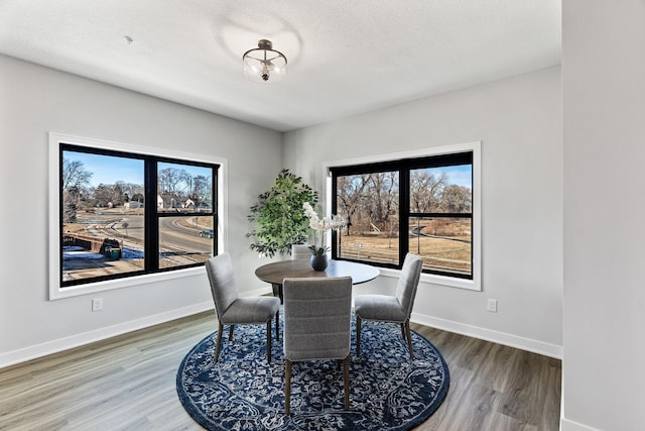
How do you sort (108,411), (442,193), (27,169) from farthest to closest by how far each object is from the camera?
(442,193)
(27,169)
(108,411)

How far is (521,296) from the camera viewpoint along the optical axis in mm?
2898

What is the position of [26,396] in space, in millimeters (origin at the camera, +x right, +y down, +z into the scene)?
(-2151, 1312, 2139)

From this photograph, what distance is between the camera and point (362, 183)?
14.1ft

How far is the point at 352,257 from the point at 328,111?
6.95ft

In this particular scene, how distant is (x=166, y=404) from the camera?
2049mm

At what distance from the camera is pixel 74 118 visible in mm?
2902

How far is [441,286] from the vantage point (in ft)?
11.2

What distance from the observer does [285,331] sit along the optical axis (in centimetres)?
196

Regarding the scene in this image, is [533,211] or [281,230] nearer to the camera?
[533,211]

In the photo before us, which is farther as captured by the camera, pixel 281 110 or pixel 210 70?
pixel 281 110

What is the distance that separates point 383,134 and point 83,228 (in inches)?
142

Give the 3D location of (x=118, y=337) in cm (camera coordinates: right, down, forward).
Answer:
(-216, 129, 312)

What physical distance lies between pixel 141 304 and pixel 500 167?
13.8 feet

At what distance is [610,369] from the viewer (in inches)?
62.5

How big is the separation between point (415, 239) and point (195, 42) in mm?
3120

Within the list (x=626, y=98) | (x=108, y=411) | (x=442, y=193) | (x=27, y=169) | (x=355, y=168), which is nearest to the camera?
(x=626, y=98)

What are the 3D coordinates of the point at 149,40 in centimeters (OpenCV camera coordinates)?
(-136, -137, 231)

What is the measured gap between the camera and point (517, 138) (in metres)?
2.89

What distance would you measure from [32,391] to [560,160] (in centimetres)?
473

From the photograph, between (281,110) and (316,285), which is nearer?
(316,285)

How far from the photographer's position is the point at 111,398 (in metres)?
2.12

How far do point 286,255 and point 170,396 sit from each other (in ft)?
9.22
